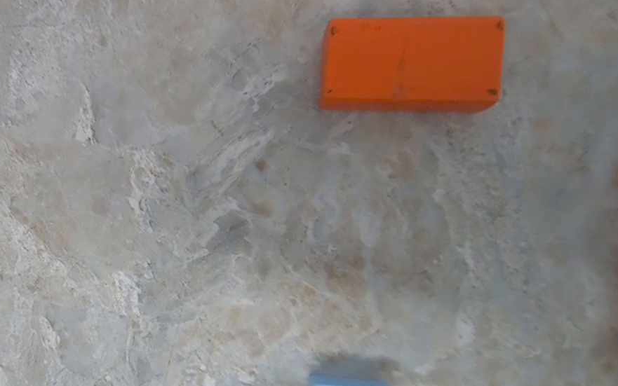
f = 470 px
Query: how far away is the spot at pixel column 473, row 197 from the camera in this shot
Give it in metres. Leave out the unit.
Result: 0.22
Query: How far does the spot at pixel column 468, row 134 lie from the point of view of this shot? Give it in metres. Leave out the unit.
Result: 0.23
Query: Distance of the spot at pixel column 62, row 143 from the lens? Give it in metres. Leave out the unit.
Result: 0.20
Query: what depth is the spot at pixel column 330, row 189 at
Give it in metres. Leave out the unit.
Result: 0.22
